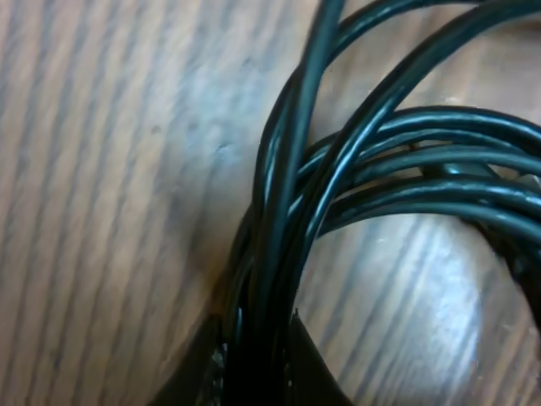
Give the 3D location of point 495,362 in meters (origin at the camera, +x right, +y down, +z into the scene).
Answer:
(0.061, 0.043, 0.100)

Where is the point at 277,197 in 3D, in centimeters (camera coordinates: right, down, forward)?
(0.2, -0.1, 7.9)

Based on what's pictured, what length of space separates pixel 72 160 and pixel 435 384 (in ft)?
0.383

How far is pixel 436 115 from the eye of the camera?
3.49 inches

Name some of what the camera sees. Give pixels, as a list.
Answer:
- cables (407,148)

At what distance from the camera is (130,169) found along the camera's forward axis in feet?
0.325

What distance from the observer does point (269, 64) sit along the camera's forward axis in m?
0.097

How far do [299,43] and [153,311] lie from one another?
8.3 cm

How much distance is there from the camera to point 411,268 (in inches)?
3.90

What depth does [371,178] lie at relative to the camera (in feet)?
0.295

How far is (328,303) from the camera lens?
0.100 m

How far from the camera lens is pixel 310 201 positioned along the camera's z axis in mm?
83

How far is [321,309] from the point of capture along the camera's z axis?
100 mm

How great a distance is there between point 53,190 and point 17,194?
0.011 meters

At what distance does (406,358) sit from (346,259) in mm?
32
